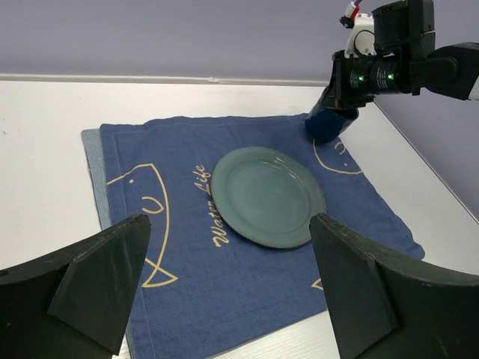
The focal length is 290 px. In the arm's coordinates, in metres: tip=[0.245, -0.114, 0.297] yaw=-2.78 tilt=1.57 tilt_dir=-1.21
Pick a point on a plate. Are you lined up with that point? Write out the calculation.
Plate: pixel (266, 196)
Where the gripper would land if it went straight down: (176, 334)
Gap right in the picture ≈ 0.134 m
Gap up in the picture ≈ 0.239 m
Picture right, in the arm's axes = (cos(yaw), sin(yaw)) = (cos(-2.78), sin(-2.78)) = (-0.935, -0.354)
Picture up, in the arm's axes = (-sin(yaw), cos(yaw)) = (0.354, -0.935)
Move = gap right * picture right + gap up * picture up = 0.134 * (-0.935, -0.354) + 0.239 * (0.354, -0.935) = (-0.041, -0.271) m
Target = tip + move = (0.245, -0.114) + (-0.041, -0.271) = (0.204, -0.385) m
Length of the move = sqrt((-0.041)^2 + (-0.271)^2) = 0.274 m
Lined up (within 0.02 m)? 0.274 >= 0.02, so no
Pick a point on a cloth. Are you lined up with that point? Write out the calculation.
Cloth: pixel (217, 291)
Where the gripper would land if it went straight down: (176, 334)
Gap right in the picture ≈ 0.050 m
Gap up in the picture ≈ 0.060 m
Picture right, in the arm's axes = (cos(yaw), sin(yaw)) = (cos(-2.78), sin(-2.78)) = (-0.935, -0.354)
Picture up, in the arm's axes = (-sin(yaw), cos(yaw)) = (0.354, -0.935)
Move = gap right * picture right + gap up * picture up = 0.050 * (-0.935, -0.354) + 0.060 * (0.354, -0.935) = (-0.026, -0.074) m
Target = tip + move = (0.245, -0.114) + (-0.026, -0.074) = (0.219, -0.188) m
Length of the move = sqrt((-0.026)^2 + (-0.074)^2) = 0.078 m
Lined up (within 0.02 m)? 0.078 >= 0.02, so no
